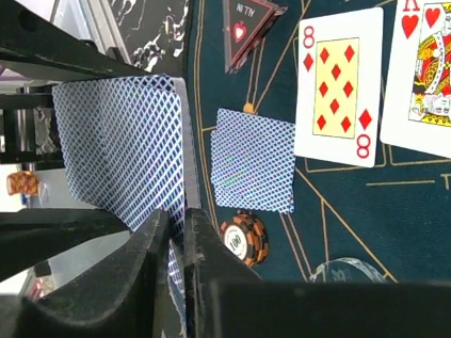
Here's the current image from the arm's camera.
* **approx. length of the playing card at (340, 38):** 0.087 m
